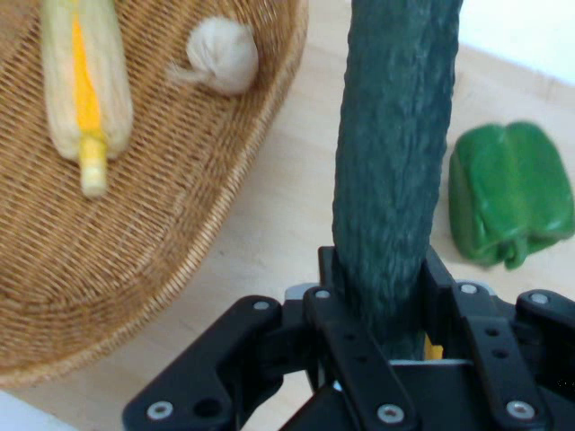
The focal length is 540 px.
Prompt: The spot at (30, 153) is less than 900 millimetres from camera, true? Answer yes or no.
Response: yes

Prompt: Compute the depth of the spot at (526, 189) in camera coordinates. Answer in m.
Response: 0.319 metres

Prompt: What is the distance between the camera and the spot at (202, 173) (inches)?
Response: 15.1 inches

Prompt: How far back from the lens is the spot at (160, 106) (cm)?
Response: 39.9 centimetres

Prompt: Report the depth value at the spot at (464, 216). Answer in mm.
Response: 339 millimetres

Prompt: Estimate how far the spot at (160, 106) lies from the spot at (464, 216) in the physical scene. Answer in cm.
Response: 22.7 centimetres

